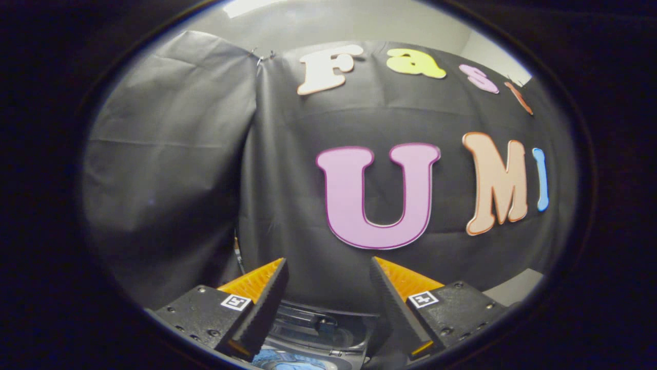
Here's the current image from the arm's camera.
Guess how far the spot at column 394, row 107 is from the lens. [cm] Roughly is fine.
36 centimetres

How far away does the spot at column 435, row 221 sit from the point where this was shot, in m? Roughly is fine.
0.33 metres

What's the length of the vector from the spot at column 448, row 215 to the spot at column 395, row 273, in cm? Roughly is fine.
30 centimetres

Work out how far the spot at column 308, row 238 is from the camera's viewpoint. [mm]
415 millimetres

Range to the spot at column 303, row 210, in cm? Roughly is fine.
42 centimetres

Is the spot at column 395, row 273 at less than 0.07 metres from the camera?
no

